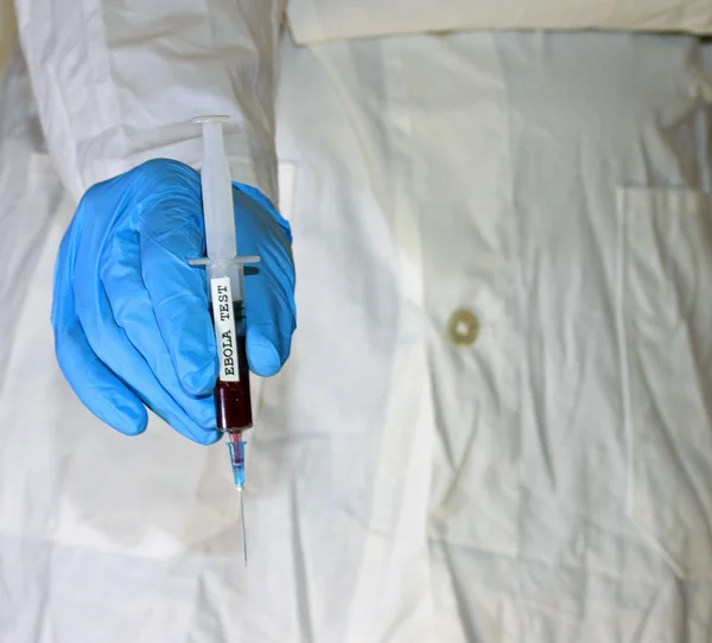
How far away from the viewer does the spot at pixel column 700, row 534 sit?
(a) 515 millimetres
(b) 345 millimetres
(a) 515 millimetres
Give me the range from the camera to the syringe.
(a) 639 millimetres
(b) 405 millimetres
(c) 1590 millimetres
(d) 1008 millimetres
(b) 405 millimetres
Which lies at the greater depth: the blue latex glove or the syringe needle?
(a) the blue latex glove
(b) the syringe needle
(b) the syringe needle
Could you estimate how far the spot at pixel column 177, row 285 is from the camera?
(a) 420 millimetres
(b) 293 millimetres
(a) 420 millimetres
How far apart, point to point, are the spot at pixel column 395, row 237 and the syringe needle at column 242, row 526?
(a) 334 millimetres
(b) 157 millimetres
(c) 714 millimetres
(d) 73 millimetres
(b) 157 millimetres
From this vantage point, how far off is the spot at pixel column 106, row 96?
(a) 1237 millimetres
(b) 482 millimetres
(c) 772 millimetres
(b) 482 millimetres
